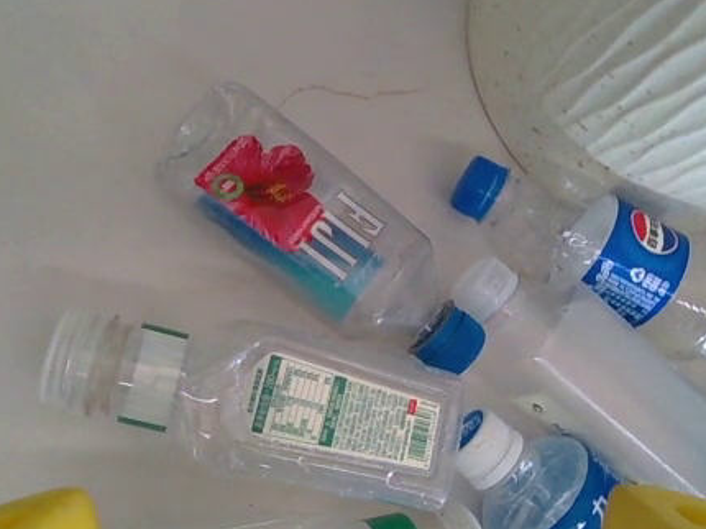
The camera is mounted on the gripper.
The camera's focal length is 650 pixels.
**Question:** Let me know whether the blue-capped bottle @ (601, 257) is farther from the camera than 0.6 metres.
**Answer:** nope

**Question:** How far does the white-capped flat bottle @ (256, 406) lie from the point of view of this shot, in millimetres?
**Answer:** approx. 236 millimetres

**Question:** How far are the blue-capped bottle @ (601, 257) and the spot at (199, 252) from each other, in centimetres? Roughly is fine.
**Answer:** approx. 19 centimetres

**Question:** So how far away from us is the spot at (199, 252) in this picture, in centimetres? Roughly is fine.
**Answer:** approx. 30 centimetres

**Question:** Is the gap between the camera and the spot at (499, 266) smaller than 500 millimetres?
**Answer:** yep

